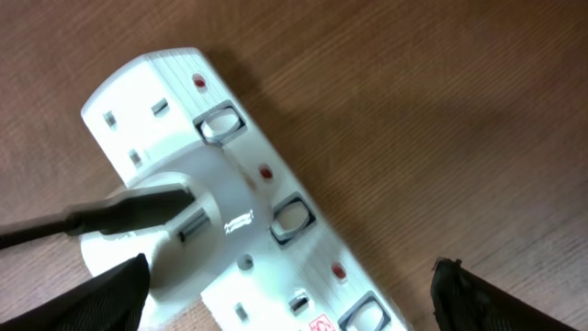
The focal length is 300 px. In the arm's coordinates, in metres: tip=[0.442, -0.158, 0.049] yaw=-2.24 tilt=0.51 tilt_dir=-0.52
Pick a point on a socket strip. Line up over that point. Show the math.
Socket strip: at (297, 285)
Where the gripper would land: (297, 251)
Gap right in the picture ~ 0.000 m
Gap up in the picture ~ -0.014 m
Picture right, in the arm's axes = (cos(yaw), sin(yaw)) = (cos(-2.24), sin(-2.24)) = (-0.620, -0.784)
Picture up, in the arm's axes = (-sin(yaw), cos(yaw)) = (0.784, -0.620)
Move = gap right * picture right + gap up * picture up = 0.000 * (-0.620, -0.784) + (-0.014) * (0.784, -0.620) = (-0.011, 0.009) m
New position = tip + move = (0.442, -0.158) + (-0.011, 0.009) = (0.431, -0.149) m
Distance to move = sqrt((-0.011)**2 + 0.009**2) = 0.014 m
Already lined up (within 0.02 m)? 0.014 < 0.02, so yes
